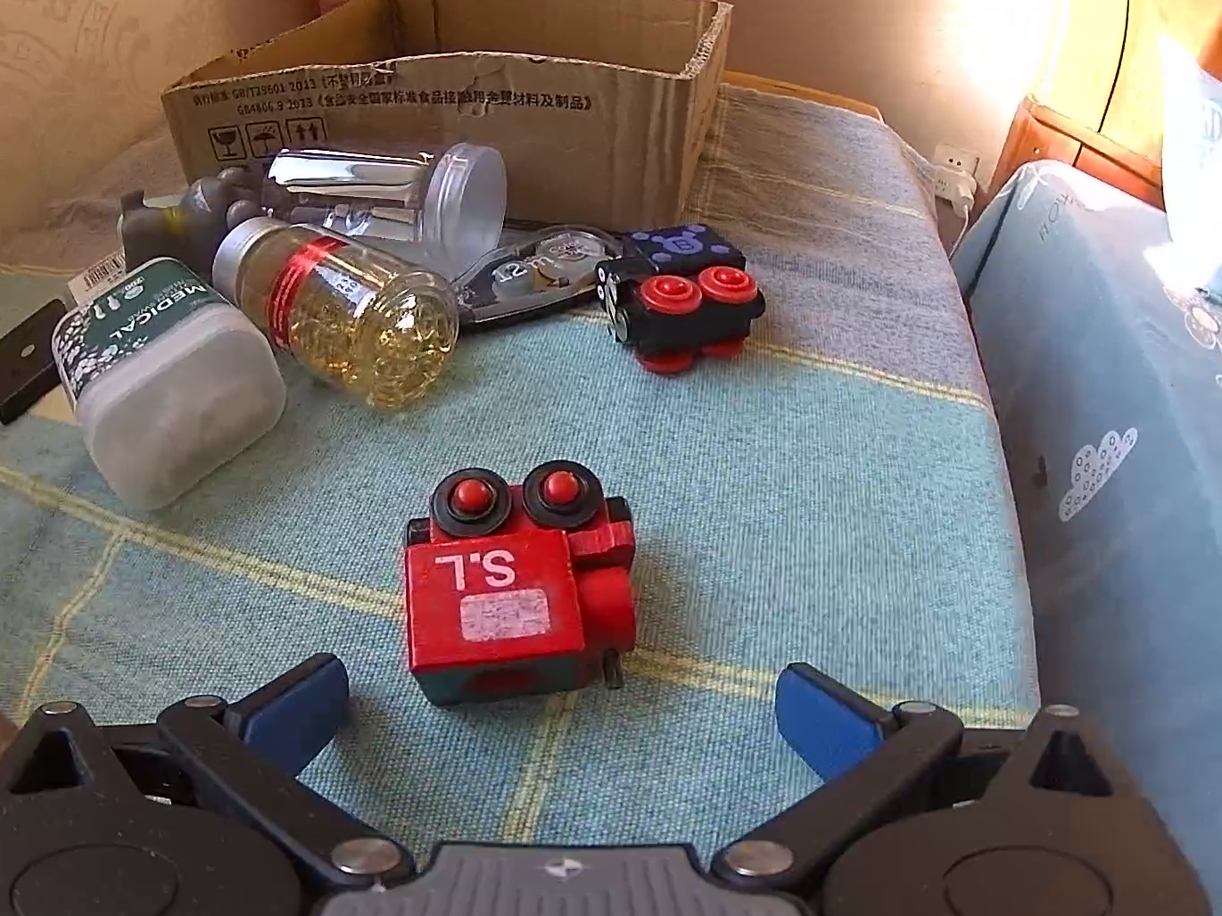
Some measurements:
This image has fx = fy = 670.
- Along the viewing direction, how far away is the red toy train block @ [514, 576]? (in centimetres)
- approx. 13.9 cm
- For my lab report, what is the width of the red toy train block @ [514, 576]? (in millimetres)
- approx. 48 mm
